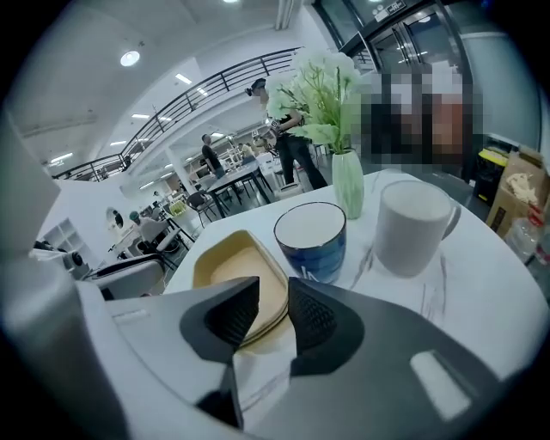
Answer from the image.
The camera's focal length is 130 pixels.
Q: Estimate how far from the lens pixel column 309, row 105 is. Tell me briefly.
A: Along the camera's viewing axis, pixel column 309, row 105 is 0.154 m out.
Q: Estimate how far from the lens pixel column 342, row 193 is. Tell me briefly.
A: Along the camera's viewing axis, pixel column 342, row 193 is 0.210 m out.
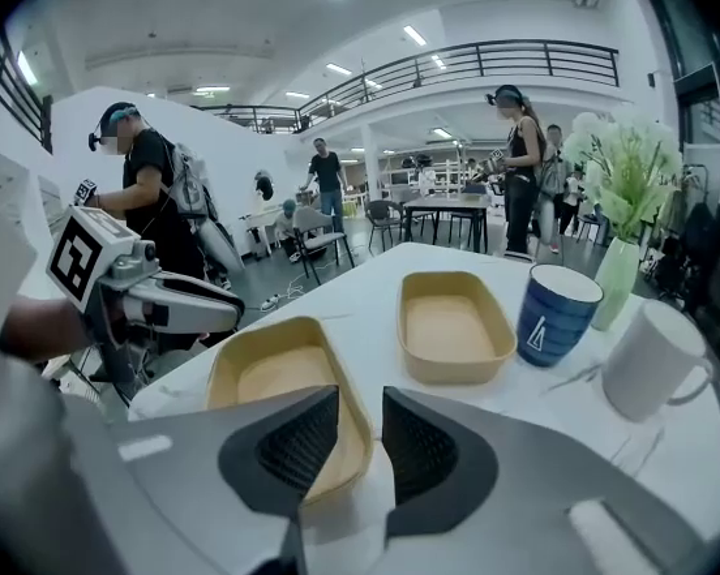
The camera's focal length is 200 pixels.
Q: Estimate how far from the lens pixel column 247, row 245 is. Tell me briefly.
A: Along the camera's viewing axis, pixel column 247, row 245 is 3.330 m out.
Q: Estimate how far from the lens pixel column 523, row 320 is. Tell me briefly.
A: Along the camera's viewing axis, pixel column 523, row 320 is 0.166 m out.
